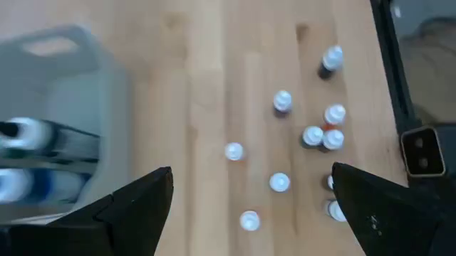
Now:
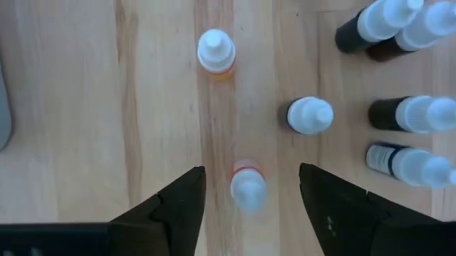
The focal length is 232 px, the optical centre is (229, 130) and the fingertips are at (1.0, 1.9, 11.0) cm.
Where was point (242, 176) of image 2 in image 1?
[246, 215]
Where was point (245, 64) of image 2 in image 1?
[251, 154]
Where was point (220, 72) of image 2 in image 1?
[236, 160]
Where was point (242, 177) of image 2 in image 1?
[246, 216]
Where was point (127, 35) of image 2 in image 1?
[191, 142]
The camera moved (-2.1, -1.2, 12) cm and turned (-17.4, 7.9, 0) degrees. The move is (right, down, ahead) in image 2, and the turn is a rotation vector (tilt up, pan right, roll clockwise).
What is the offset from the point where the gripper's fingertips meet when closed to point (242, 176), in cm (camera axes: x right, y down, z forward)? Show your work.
Same point in image 1: (246, 215)
Lens distortion: small, but the parallax is too slight for a reliable depth
Estimated depth ≈ 10.8 cm
Right of the camera = (x - centre x) * depth / focal length = (242 - 229) * 10.8 / 232 = 0.6 cm
Down from the camera = (y - centre y) * depth / focal length = (176 - 130) * 10.8 / 232 = 2.1 cm
Offset = (right, down, depth) - fingertips = (0.6, 2.1, 10.8) - (1.0, 1.9, 11.0) = (-0.4, 0.2, -0.2) cm
Between the fingers? yes
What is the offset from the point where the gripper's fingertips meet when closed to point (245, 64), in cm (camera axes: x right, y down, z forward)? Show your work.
Same point in image 1: (251, 154)
Lens distortion: small
Corrected for the turn = (251, 154) rotated by (17.4, -7.9, 0) degrees = (219, 83)
Parallax in x = 219 - 245 = -26 px
Pixels from centre = 219 - 229 = -10 px
Depth = (focal length * move right - pixels from centre * move ahead) / parallax = (232 * (-2.1) - (-10) * 12) / (-26) = (-487.2 - (-120)) / (-26) = -367.2 / (-26) = 14.1 cm
Right of the camera = (x - centre x) * depth / focal length = (245 - 229) * 14.1 / 232 = 1.0 cm
Down from the camera = (y - centre y) * depth / focal length = (64 - 130) * 14.1 / 232 = -4.0 cm
Offset = (right, down, depth) - fingertips = (1.0, -4.0, 14.1) - (1.0, 1.9, 11.0) = (0.0, -5.9, 3.1) cm
Between the fingers? no
